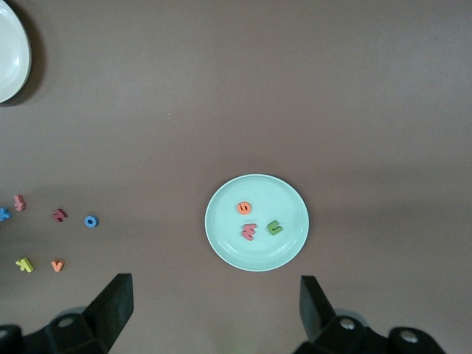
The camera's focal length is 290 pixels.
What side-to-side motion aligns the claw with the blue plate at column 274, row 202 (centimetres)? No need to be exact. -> right 9 cm
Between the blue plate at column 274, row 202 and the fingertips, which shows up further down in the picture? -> the fingertips
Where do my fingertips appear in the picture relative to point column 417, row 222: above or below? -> below
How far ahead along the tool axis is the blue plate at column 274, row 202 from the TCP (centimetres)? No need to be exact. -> 39 cm
